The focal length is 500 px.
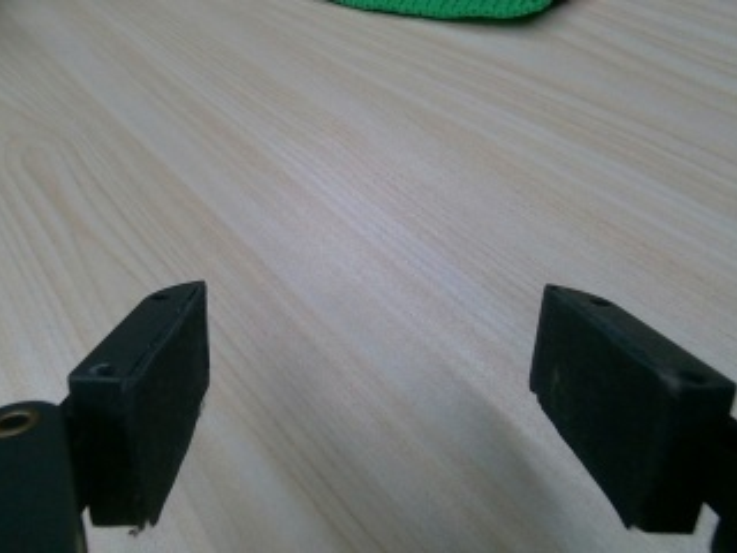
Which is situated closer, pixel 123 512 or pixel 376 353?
pixel 123 512

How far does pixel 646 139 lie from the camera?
16.6 cm

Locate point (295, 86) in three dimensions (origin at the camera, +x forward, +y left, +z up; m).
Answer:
(0.195, 0.029, 0.075)

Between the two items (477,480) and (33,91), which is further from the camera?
(33,91)

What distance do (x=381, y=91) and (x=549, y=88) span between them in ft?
0.195

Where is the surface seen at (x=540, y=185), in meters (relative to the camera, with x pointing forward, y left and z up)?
(0.159, -0.052, 0.028)

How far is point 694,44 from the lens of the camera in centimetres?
18.9

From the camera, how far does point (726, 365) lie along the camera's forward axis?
126mm

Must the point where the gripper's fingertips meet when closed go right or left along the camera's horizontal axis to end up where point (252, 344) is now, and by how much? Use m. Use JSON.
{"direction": "left", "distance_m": 0.030}

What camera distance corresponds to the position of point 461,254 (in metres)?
0.148

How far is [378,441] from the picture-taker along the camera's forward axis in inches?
4.76

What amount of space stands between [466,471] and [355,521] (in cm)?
2.8

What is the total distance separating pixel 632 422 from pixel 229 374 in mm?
95

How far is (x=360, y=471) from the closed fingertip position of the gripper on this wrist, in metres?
0.039

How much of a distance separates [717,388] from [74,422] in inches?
3.21

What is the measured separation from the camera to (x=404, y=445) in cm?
12.0

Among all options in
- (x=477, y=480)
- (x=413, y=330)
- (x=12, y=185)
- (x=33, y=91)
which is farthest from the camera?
(x=33, y=91)

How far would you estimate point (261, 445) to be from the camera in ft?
0.399

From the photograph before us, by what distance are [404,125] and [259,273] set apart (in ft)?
0.246

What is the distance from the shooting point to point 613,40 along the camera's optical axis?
7.65 inches

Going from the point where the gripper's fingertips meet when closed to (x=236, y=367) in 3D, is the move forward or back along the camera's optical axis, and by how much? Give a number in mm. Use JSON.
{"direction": "forward", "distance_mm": 20}

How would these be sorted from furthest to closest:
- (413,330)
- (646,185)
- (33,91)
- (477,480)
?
(33,91)
(646,185)
(413,330)
(477,480)

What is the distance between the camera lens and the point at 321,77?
19.6 centimetres

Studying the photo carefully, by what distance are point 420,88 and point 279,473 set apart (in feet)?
0.466

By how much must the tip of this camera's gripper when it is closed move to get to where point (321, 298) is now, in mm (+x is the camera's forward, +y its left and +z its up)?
(30, 12, 0)

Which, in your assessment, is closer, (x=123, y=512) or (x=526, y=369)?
(x=123, y=512)

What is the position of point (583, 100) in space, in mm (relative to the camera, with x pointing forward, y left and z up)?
(178, -73, 60)
